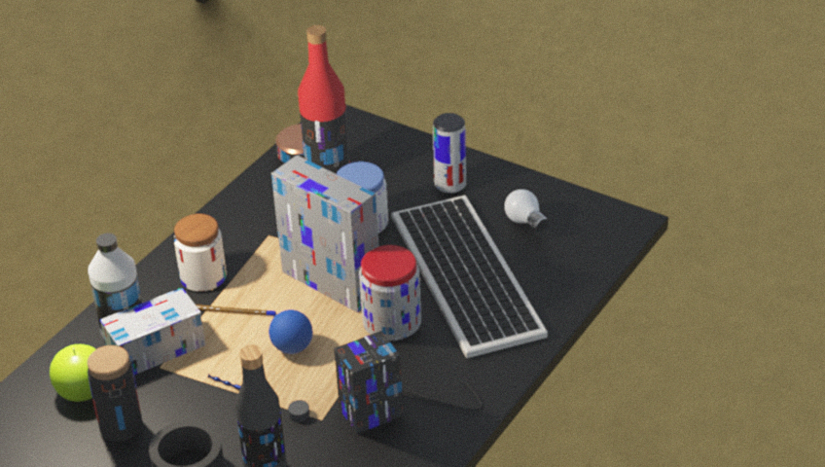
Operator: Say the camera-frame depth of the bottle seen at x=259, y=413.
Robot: 7.4 feet.
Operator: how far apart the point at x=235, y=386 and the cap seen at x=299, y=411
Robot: 0.4 feet.
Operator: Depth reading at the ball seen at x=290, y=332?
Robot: 8.2 feet.
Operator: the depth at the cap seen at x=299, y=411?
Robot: 8.0 feet.
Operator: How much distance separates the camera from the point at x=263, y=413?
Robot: 7.4 feet.
